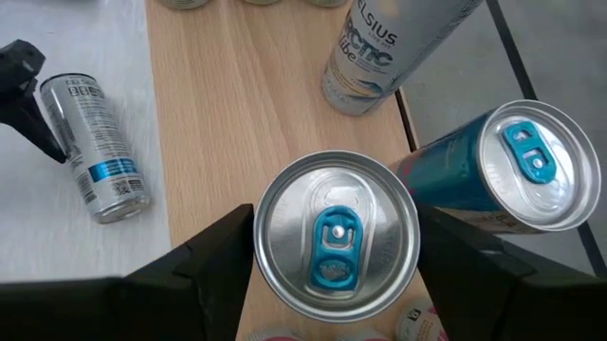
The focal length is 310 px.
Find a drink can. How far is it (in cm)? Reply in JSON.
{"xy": [336, 230], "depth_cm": 9.5}
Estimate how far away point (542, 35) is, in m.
1.47
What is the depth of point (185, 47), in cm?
24.9
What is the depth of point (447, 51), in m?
1.36
